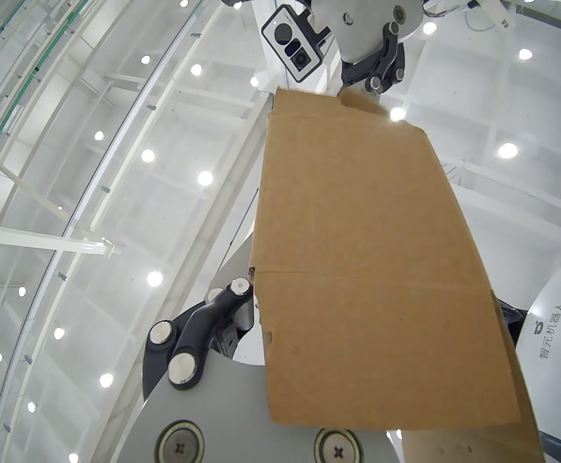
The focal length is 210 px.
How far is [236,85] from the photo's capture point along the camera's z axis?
3.53 metres

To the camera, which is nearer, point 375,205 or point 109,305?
point 375,205

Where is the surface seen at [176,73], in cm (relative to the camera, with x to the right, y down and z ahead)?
(-146.6, -234.1, 308.8)

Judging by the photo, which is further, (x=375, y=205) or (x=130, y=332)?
(x=130, y=332)

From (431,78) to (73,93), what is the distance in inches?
213.78

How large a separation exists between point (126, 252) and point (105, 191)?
3.492 feet

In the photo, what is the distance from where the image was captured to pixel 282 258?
66mm

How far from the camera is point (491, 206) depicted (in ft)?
7.78

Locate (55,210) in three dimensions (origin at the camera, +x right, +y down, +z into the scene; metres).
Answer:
(-3.384, -0.243, 3.095)

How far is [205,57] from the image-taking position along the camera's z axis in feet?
11.65

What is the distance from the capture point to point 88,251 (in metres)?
2.96

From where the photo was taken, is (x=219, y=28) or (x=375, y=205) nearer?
(x=375, y=205)

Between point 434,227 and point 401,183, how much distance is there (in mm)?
21

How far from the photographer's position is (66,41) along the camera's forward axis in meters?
2.42

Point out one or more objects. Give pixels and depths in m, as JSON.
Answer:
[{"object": "cardboard wall", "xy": [372, 271], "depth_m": 0.063}]

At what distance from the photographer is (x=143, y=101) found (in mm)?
2955

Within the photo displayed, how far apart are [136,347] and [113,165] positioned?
9.288 ft

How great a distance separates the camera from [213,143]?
3.53 metres
